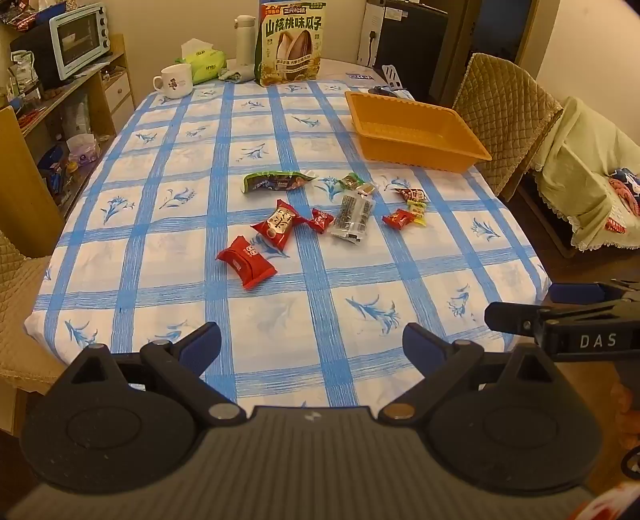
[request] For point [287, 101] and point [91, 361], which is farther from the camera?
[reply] Point [287, 101]
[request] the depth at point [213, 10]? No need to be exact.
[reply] 101 centimetres
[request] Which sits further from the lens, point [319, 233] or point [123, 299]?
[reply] Point [319, 233]
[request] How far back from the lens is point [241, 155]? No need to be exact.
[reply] 50 centimetres
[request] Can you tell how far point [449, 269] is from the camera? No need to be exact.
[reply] 38 centimetres
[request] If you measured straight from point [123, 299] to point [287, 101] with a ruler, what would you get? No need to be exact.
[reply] 59 centimetres
